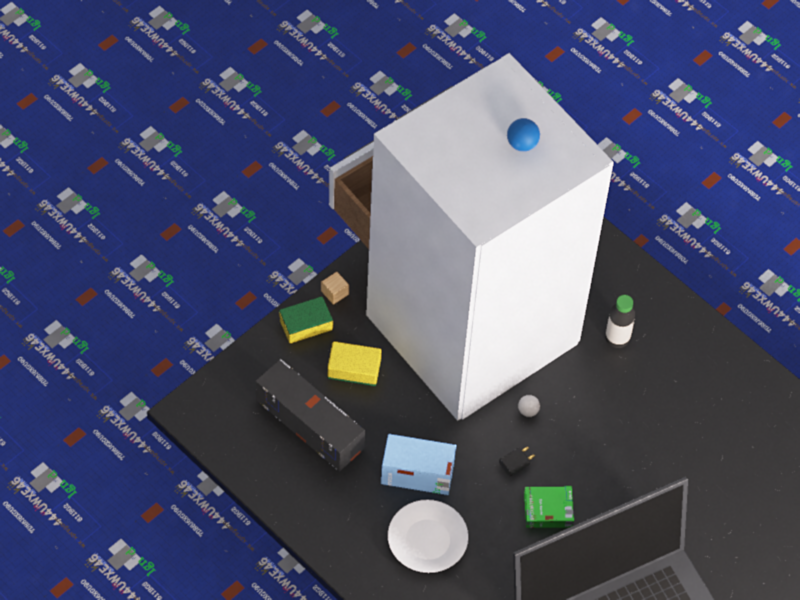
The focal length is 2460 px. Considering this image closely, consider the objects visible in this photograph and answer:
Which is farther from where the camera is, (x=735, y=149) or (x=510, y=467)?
(x=735, y=149)

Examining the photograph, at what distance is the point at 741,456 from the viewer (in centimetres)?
456.4

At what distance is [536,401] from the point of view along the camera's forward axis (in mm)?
4570

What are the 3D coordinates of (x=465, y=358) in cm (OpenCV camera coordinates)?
(11.7, 10.4, 439.1)

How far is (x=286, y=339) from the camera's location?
4662 millimetres

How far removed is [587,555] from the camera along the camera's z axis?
169.64 inches

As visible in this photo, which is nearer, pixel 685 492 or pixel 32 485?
pixel 685 492

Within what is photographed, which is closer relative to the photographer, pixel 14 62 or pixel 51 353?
pixel 51 353

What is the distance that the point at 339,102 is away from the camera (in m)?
5.79

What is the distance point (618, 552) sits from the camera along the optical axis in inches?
171.25

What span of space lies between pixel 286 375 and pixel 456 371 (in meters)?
0.32

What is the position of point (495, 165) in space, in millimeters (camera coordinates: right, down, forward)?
(161, -227, 4163)

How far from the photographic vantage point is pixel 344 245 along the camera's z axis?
5.59 meters

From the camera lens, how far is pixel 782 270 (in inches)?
220.11

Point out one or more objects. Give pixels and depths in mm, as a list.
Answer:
- sponge (306, 319): 4643 mm

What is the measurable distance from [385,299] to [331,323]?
0.469 ft

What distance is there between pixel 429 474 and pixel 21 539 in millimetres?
1135

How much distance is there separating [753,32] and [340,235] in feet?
3.80
